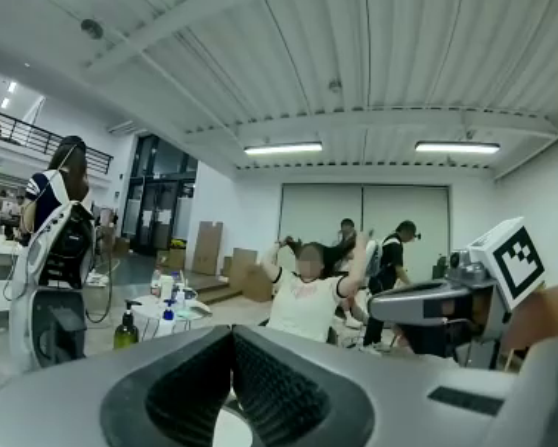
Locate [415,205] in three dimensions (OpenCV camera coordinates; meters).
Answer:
(2.655, -0.322, 4.171)

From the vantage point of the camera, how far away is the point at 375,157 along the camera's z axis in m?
3.915

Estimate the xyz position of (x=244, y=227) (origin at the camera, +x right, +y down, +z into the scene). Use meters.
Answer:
(-0.759, 0.102, 4.898)

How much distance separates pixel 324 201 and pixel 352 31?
11.062 ft

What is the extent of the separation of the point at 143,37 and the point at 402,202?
15.426 ft

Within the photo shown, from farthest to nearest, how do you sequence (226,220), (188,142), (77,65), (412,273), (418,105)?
1. (226,220)
2. (412,273)
3. (188,142)
4. (418,105)
5. (77,65)

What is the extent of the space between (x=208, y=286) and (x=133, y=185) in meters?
3.996

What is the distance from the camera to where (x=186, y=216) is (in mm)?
5019

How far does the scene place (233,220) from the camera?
16.291ft

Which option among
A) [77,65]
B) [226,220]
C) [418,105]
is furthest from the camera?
[226,220]

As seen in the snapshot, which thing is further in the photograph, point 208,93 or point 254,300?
point 254,300

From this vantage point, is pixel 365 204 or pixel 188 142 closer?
pixel 188 142

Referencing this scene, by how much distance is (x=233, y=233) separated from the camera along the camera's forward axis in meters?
4.938

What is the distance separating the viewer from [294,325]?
4.298 ft

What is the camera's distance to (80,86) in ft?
5.214

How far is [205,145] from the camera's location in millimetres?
3643

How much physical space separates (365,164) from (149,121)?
153.25 inches

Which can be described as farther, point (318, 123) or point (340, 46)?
point (318, 123)

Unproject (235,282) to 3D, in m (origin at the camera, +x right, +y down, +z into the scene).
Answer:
(-0.902, 1.276, 4.630)

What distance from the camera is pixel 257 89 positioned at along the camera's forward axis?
2.297 meters

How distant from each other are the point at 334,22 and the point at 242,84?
3.881 ft

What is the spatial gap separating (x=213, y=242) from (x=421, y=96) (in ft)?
14.832

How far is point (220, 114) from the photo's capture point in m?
2.829
